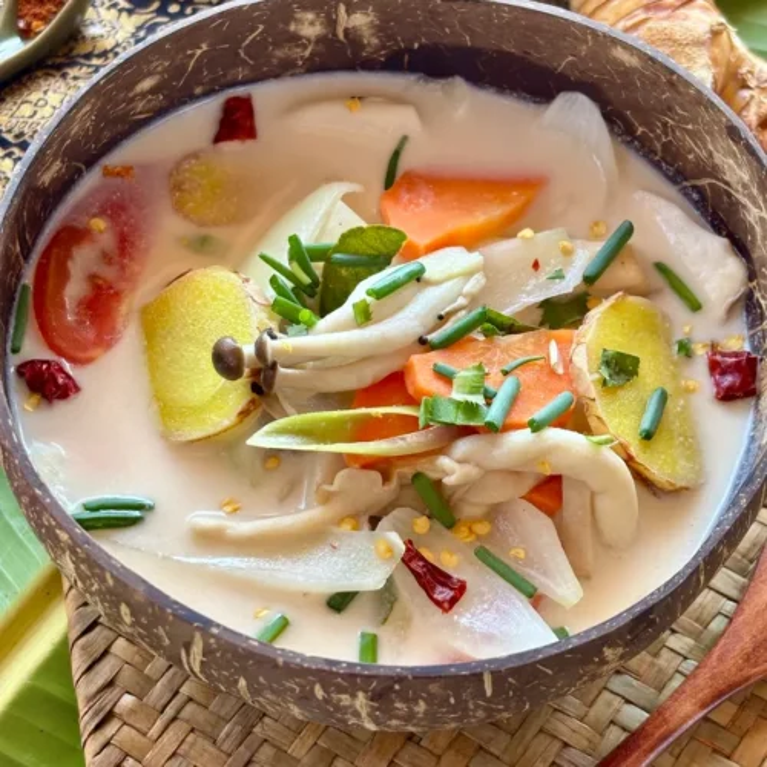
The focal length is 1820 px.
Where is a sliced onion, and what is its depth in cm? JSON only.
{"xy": [302, 562], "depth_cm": 31.8}
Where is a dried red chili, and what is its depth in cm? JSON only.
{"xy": [433, 579], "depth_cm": 31.6}
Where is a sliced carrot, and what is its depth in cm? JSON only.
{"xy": [493, 362], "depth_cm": 33.2}
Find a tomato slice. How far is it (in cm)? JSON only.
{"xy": [92, 272], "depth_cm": 35.5}
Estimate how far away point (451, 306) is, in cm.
33.7
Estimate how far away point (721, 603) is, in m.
0.350
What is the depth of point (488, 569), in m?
0.319
